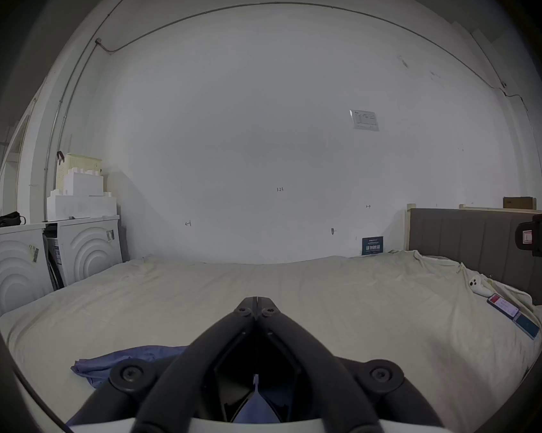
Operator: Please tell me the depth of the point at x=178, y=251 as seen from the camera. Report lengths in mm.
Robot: Roughly 1182 mm from the viewpoint.
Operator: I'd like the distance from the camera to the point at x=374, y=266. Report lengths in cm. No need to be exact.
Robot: Close to 85 cm.
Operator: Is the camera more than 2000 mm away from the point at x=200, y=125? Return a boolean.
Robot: False
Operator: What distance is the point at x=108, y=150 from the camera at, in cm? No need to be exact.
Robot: Close to 115 cm.
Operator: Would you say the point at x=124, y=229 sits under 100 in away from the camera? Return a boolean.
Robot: True
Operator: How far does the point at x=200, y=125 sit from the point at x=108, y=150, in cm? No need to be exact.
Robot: Looks like 100 cm.
